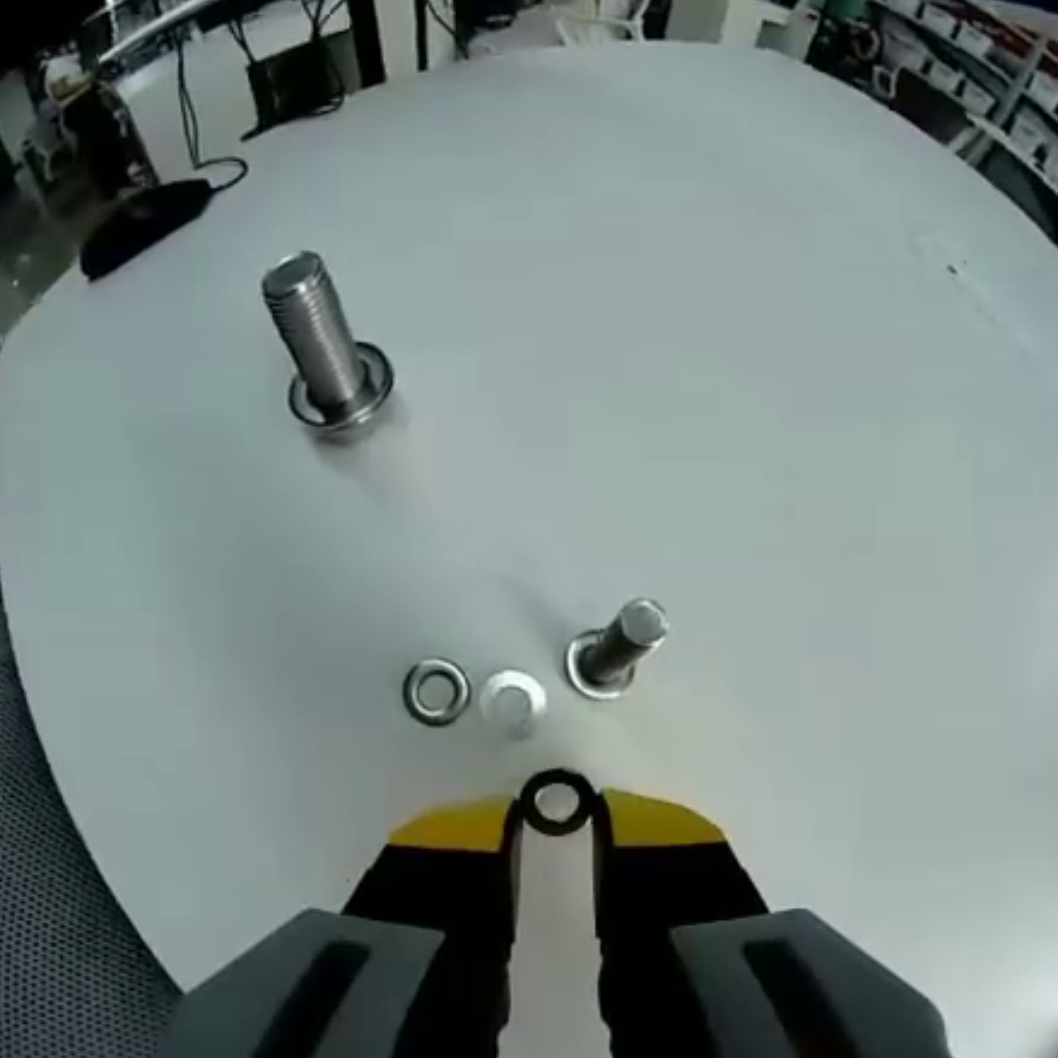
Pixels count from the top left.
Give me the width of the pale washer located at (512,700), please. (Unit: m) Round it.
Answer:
0.02 meters.
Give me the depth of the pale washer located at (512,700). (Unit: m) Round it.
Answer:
0.15 meters.
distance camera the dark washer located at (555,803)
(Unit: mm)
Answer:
133 millimeters.
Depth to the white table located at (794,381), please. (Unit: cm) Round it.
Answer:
18 centimeters.
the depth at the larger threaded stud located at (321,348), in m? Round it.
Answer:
0.13 meters.
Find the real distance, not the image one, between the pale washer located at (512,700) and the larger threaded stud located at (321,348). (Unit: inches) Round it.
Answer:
5 inches.
